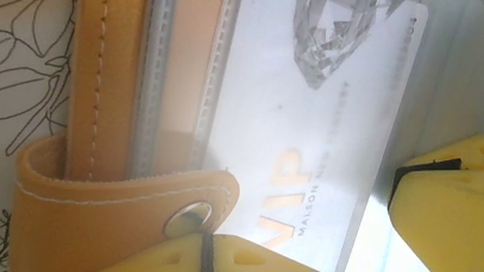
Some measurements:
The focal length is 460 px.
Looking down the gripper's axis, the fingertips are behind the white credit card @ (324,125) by 0.02 metres.
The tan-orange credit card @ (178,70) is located 0.04 metres from the end effector's fingertips.
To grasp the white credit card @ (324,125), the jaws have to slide right.
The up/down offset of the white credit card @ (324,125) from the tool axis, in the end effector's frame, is 0.02 metres up.
